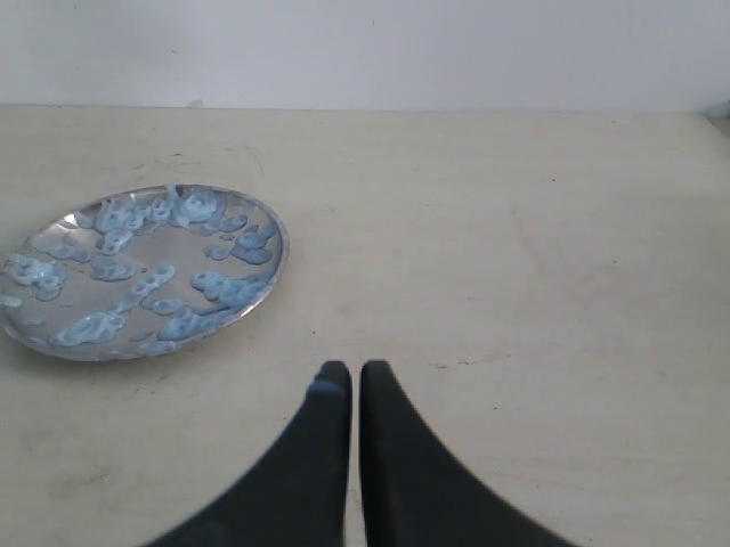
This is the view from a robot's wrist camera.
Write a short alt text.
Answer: Silver plate with blue smears on a pale table
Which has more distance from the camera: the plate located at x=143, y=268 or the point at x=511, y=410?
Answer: plate located at x=143, y=268
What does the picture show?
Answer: A round metallic plate with light blue smears or patches on it sits at the left of a pale tabletop, with a dark two-fingered gripper in the foreground.
